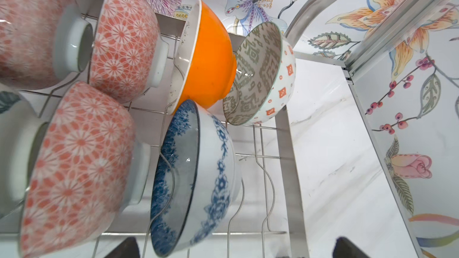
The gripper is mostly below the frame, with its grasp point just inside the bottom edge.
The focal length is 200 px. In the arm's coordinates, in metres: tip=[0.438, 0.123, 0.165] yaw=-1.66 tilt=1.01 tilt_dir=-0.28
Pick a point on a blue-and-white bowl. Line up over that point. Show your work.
Blue-and-white bowl: at (203, 212)
Where the gripper would land: (198, 254)
Gap right in the image ≈ -0.014 m, after correcting for the viewing angle (in raw pixels, the point is right of the landing spot)
Gap up in the image ≈ 0.021 m
Image right, in the arm's axes = (cos(yaw), sin(yaw)) = (cos(-1.66), sin(-1.66)) = (-0.089, -0.996)
Image up, in the arm's axes = (-sin(yaw), cos(yaw)) = (0.996, -0.089)
Move = gap right × image right + gap up × image up = -0.014 × (-0.089, -0.996) + 0.021 × (0.996, -0.089) = (0.022, 0.012) m
Target = tip + move = (0.438, 0.123) + (0.022, 0.012) = (0.460, 0.135) m
Distance to move = √(0.022² + 0.012²) = 0.025 m
Lined up before moving (within 0.02 m)? 0.025 ≥ 0.02, so no
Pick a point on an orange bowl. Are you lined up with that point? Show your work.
Orange bowl: at (205, 60)
Where the gripper would land: (198, 254)
Gap right in the image ≈ -0.023 m, after correcting for the viewing angle (in raw pixels, the point is right of the landing spot)
Gap up in the image ≈ 0.140 m
Image right, in the arm's axes = (cos(yaw), sin(yaw)) = (cos(-1.66), sin(-1.66)) = (-0.089, -0.996)
Image up, in the arm's axes = (-sin(yaw), cos(yaw)) = (0.996, -0.089)
Move = gap right × image right + gap up × image up = -0.023 × (-0.089, -0.996) + 0.140 × (0.996, -0.089) = (0.141, 0.010) m
Target = tip + move = (0.438, 0.123) + (0.141, 0.010) = (0.579, 0.133) m
Distance to move = √(0.141² + 0.010²) = 0.141 m
Lined up (within 0.02 m)? 0.141 ≥ 0.02, so no
